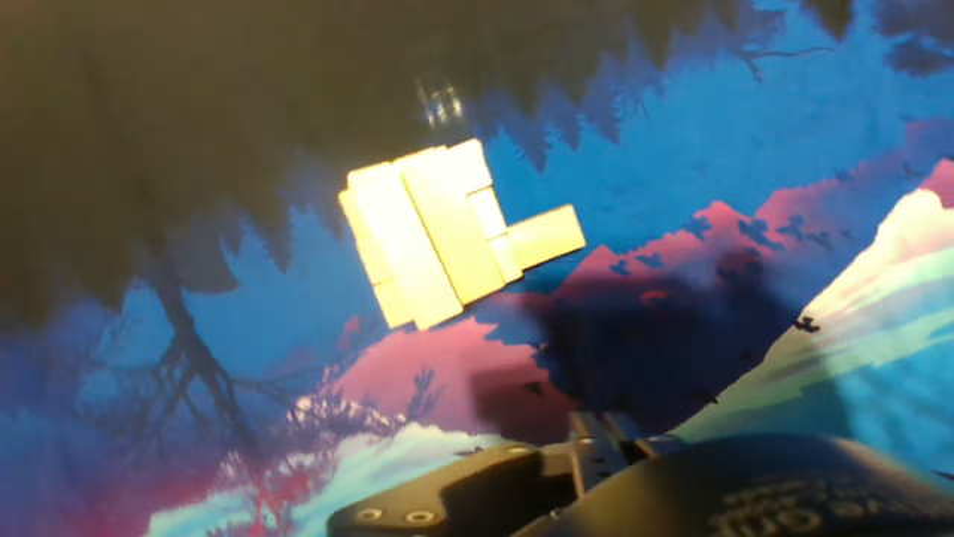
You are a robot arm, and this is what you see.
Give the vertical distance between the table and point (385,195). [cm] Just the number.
8.4
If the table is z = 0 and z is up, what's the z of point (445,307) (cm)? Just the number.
8.6
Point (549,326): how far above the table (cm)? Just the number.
0.0
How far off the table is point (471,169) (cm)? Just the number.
7.2
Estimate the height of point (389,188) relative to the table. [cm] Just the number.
8.4
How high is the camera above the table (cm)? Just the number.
41.8
